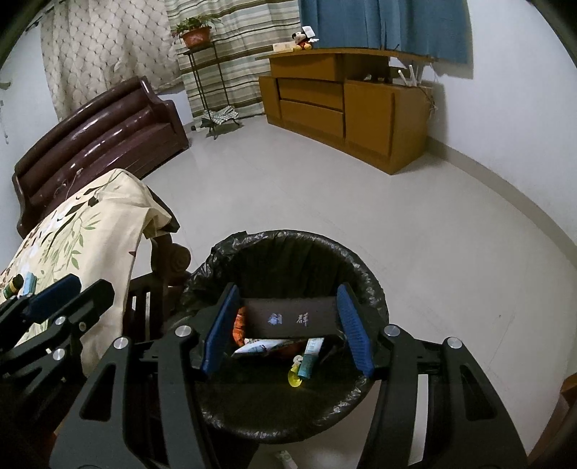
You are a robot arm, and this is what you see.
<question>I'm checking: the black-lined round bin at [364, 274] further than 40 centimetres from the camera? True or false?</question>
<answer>false</answer>
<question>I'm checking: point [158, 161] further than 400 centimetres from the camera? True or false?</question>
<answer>false</answer>
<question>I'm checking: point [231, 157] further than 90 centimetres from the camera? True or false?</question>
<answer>true</answer>
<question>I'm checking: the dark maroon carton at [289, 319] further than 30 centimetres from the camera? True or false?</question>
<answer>false</answer>
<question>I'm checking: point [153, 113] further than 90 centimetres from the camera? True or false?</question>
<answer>true</answer>
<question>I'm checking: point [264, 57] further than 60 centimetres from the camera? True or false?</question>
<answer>true</answer>
